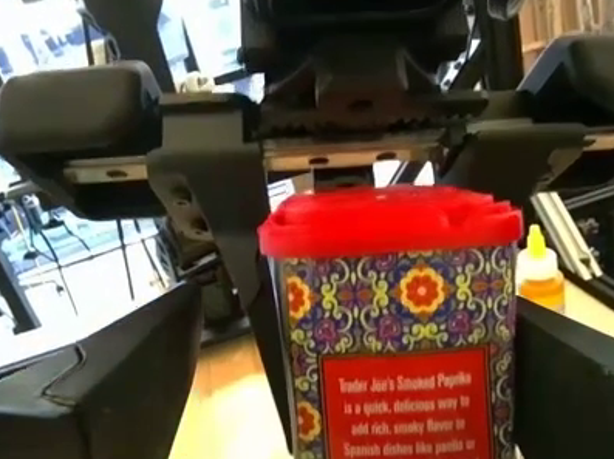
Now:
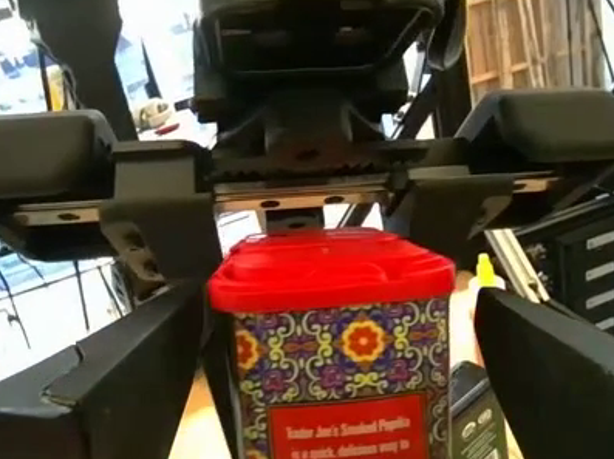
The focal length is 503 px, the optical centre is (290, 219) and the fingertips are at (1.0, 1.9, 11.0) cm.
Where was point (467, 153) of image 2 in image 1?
[530, 107]
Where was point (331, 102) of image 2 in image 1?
[386, 48]
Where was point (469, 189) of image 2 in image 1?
[534, 142]
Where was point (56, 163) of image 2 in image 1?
[103, 115]
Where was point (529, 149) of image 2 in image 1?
[604, 97]
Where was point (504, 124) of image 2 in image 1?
[576, 70]
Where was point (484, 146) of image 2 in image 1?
[549, 99]
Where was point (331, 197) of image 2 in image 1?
[383, 153]
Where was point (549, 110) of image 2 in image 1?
out of view
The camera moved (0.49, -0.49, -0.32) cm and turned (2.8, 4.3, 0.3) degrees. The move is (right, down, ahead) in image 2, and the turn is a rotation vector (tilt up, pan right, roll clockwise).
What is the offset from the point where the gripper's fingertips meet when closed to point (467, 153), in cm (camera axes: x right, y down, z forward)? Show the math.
In image 1: (530, 107)
Lens distortion: small
With the camera's turn undone = (530, 107) rotated by (-2.8, -4.3, -0.3) degrees = (483, 135)
Disparity in y = 135 - 153 = -18 px
Pixels from centre = 135 - 219 = -84 px
Depth = (focal length · move down - pixels from centre · move ahead) / disparity = (503 · (-0.49) - (-84) · (-0.32)) / (-18) = (-246.47 - 26.88) / (-18) = -273.35 / (-18) = 15.2 cm
Right of the camera = (x - centre x) · depth / focal length = (467 - 290) · 15.2 / 503 = 5.3 cm
Down from the camera = (y - centre y) · depth / focal length = (153 - 219) · 15.2 / 503 = -2.0 cm
Offset = (right, down, depth) - fingertips = (5.3, -2.0, 15.2) - (1.0, 1.9, 11.0) = (4.3, -3.9, 4.2) cm
Is that point where the fingertips would close? no
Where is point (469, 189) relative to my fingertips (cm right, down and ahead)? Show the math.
In image 1: (534, 142)
Lens distortion: small
With the camera's turn undone = (534, 142) rotated by (-2.8, -4.3, -0.3) degrees = (487, 168)
Disparity in y = 168 - 189 = -21 px
Pixels from centre = 168 - 219 = -51 px
Depth = (focal length · move down - pixels from centre · move ahead) / disparity = (503 · (-0.49) - (-51) · (-0.32)) / (-21) = (-246.47 - 16.32) / (-21) = -262.79 / (-21) = 12.5 cm
Right of the camera = (x - centre x) · depth / focal length = (469 - 290) · 12.5 / 503 = 4.4 cm
Down from the camera = (y - centre y) · depth / focal length = (189 - 219) · 12.5 / 503 = -0.7 cm
Offset = (right, down, depth) - fingertips = (4.4, -0.7, 12.5) - (1.0, 1.9, 11.0) = (3.4, -2.6, 1.5) cm
Is that point where the fingertips would close? no
